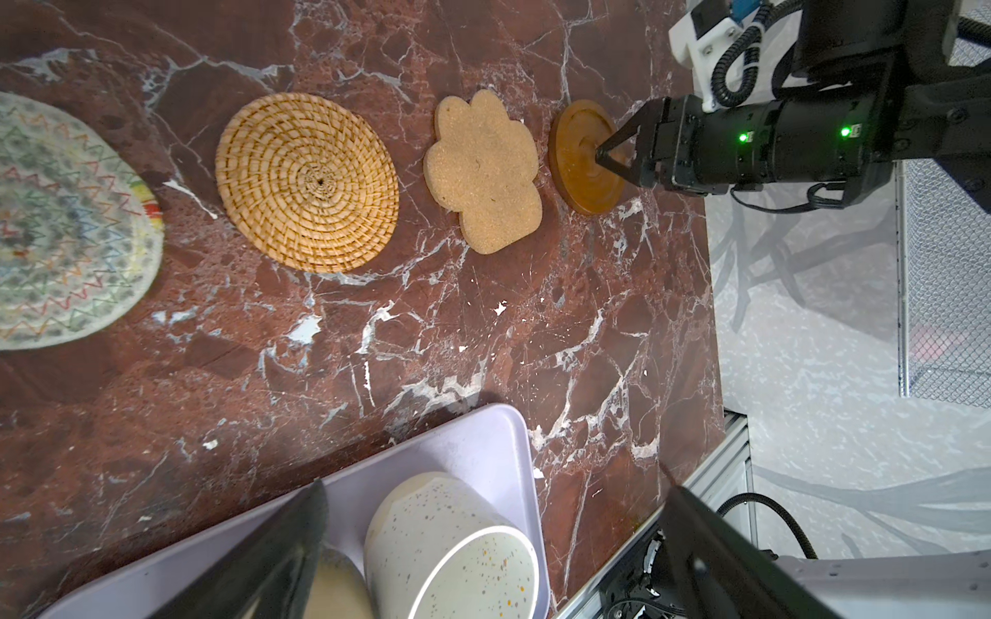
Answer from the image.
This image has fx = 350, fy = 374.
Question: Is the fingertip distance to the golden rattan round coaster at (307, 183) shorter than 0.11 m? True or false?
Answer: false

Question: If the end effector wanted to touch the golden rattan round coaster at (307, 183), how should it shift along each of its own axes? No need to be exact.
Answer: left: 0.12 m, then up: 0.05 m, then forward: 0.17 m

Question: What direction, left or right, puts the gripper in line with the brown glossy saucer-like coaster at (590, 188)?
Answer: right

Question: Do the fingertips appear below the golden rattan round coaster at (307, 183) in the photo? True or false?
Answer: true

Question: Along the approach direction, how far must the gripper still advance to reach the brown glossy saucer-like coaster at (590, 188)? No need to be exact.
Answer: approx. 0.32 m

